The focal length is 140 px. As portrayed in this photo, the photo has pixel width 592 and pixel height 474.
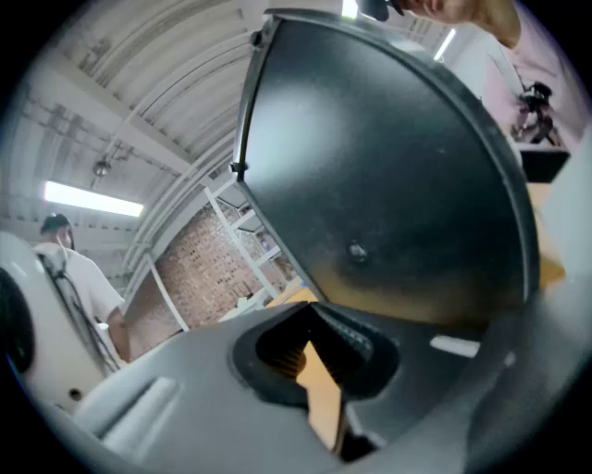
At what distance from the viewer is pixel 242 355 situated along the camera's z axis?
0.04 meters

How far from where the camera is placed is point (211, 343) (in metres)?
0.05

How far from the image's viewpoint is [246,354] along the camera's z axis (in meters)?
0.04
